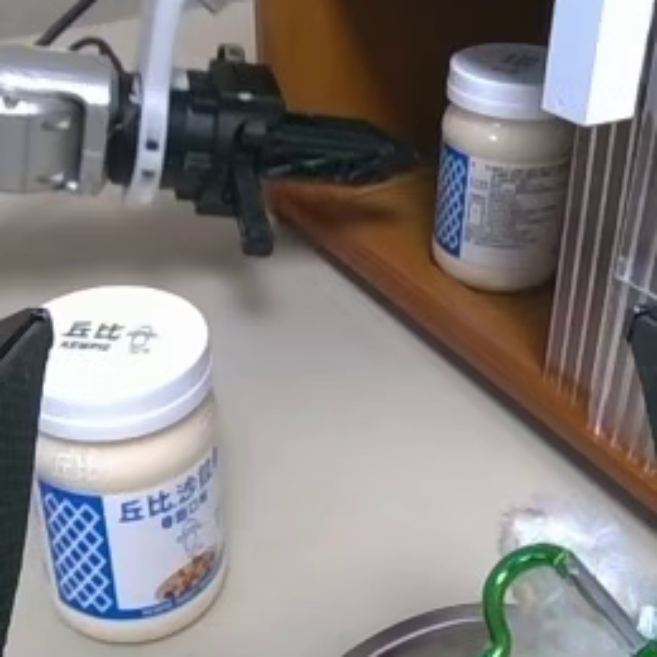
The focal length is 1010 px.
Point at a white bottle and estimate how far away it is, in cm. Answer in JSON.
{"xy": [506, 152], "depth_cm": 36.8}
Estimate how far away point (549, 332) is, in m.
0.373
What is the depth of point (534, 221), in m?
0.381
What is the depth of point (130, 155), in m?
0.392
